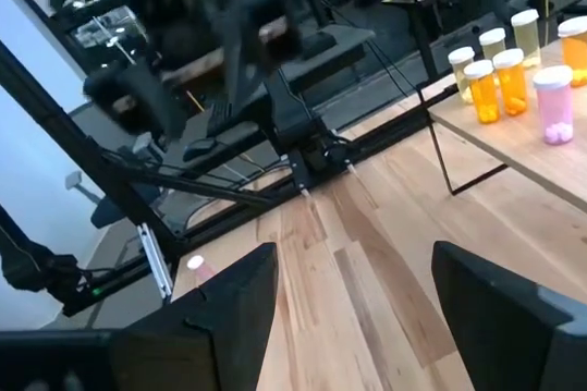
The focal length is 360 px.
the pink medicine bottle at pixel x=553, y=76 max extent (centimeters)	6.4
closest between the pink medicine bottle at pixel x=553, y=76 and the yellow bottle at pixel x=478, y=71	pink medicine bottle
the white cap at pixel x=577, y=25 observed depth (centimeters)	33.0
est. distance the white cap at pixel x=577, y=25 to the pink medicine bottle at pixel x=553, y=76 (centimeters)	10.1
